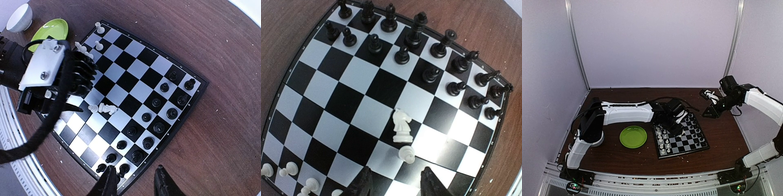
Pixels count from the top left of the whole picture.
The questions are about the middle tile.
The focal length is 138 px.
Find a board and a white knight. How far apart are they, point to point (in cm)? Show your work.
Board: at (362, 81), depth ≈ 13.4 cm
White knight: at (402, 126), depth ≈ 12.0 cm
Gap across the image ≈ 5.7 cm
Depth gap = 13.4 − 12.0 = 1.4 cm
Straight-line distance = √(gap across the image² + depth gap²) = √(5.7² + 1.4²) = 5.9 cm
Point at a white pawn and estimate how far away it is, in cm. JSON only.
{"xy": [407, 154], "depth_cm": 11.6}
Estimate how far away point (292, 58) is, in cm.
13.1
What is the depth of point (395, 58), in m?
0.136
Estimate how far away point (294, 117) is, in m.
0.123
